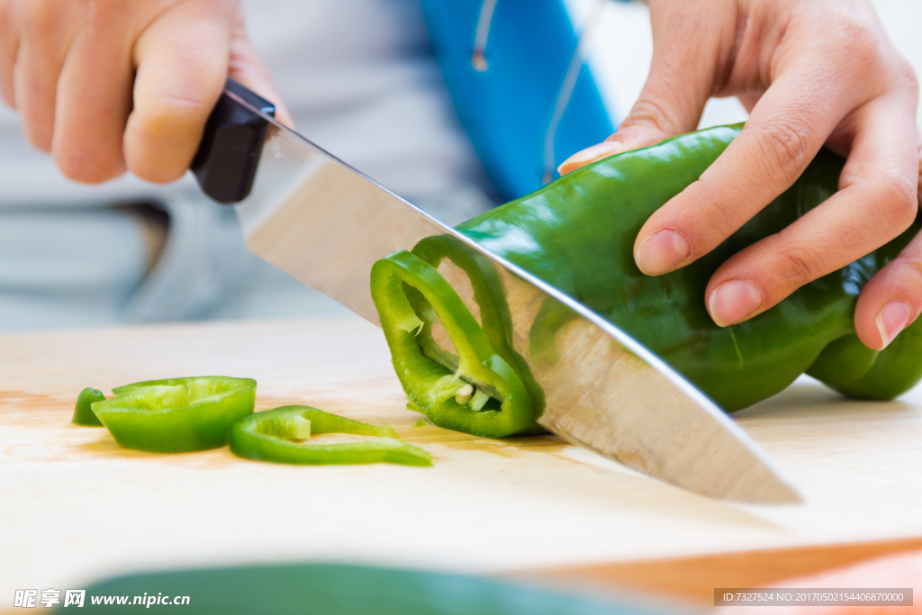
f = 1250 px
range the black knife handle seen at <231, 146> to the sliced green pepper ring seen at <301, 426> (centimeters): 11
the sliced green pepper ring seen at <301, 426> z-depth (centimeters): 34
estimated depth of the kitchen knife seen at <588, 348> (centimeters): 32
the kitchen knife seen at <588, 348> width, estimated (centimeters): 4
